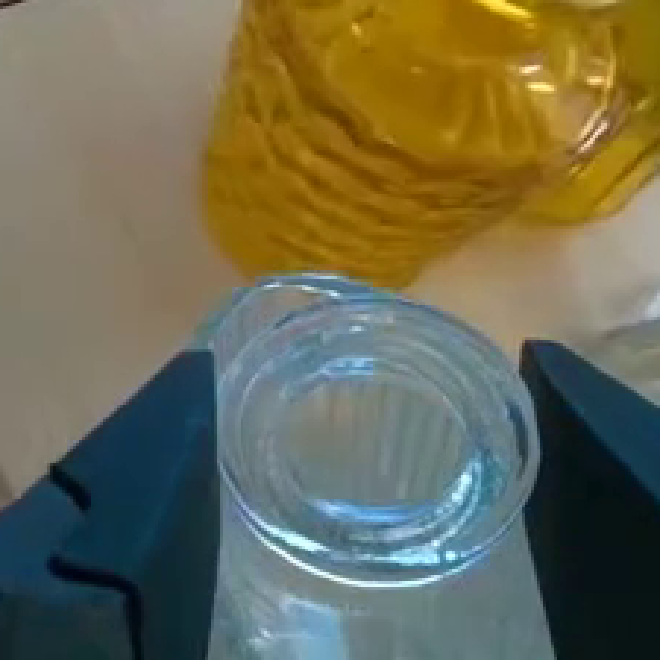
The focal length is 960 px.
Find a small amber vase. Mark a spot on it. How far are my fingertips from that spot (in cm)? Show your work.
Where the fingertips would meet: pixel (366, 393), depth ≈ 10.9 cm
Small amber vase: pixel (420, 98), depth ≈ 16.2 cm
Ahead = object depth − fingertip depth = 16.2 − 10.9 = 5.3 cm
Right of the fingertips ≈ 1.4 cm
Down from the fingertips ≈ -4.1 cm
Total distance = √(ahead² + right² + down²) = √(5.3² + 1.4² + (-4.1)²) = 6.8 cm
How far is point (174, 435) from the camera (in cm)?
8.1
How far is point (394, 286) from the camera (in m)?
0.223
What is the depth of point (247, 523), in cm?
10.7
